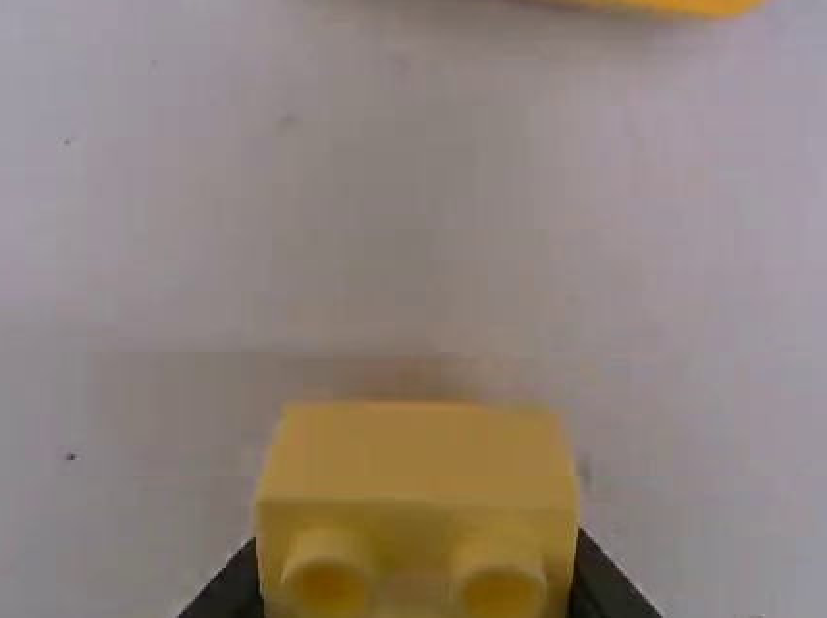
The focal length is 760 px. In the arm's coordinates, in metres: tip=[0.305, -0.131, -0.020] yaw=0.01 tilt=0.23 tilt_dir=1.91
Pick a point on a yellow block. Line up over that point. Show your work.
Yellow block: pixel (415, 484)
Going straight down, the gripper lands at: (415, 570)
Gap right in the image ≈ 0.001 m
Gap up in the image ≈ 0.019 m
Image right, in the arm's axes = (cos(yaw), sin(yaw)) = (cos(0.01), sin(0.01)) = (1.000, 0.010)
Image up, in the arm's axes = (-sin(yaw), cos(yaw)) = (-0.010, 1.000)
Move = gap right × image right + gap up × image up = 0.001 × (1.000, 0.010) + 0.019 × (-0.010, 1.000) = (0.001, 0.019) m
New position = tip + move = (0.305, -0.131) + (0.001, 0.019) = (0.306, -0.112) m
Distance to move = √(0.001² + 0.019²) = 0.019 m
Lined up before moving (within 0.02 m)? 0.019 < 0.02, so yes
